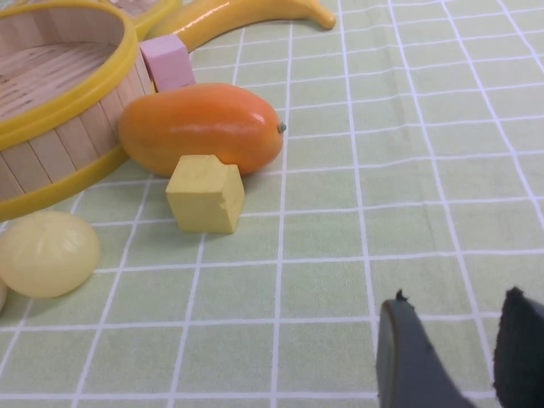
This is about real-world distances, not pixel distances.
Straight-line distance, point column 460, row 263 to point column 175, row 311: 6.0 in.
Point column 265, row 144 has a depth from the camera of 12.6 in.
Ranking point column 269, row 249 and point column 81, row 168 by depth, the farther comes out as point column 81, row 168.
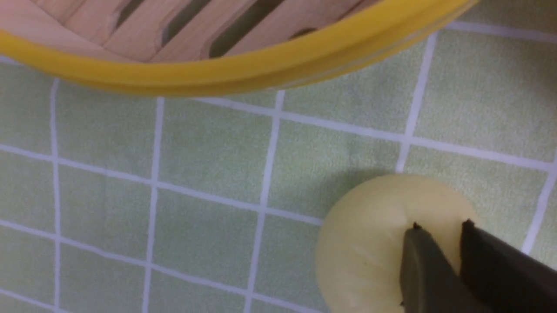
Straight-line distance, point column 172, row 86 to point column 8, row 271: 7.6 in.
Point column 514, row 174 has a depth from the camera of 5.2 in.
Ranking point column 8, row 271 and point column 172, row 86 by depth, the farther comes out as point column 8, row 271.
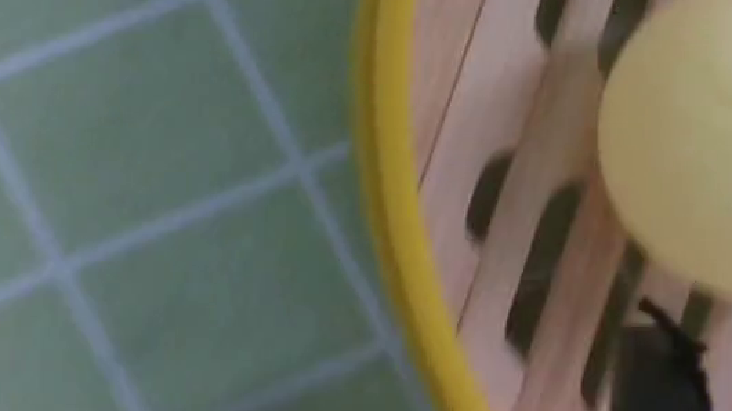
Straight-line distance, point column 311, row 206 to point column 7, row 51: 2.4 in.
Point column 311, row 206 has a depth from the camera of 9.3 in.
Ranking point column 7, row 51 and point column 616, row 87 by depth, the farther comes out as point column 7, row 51.
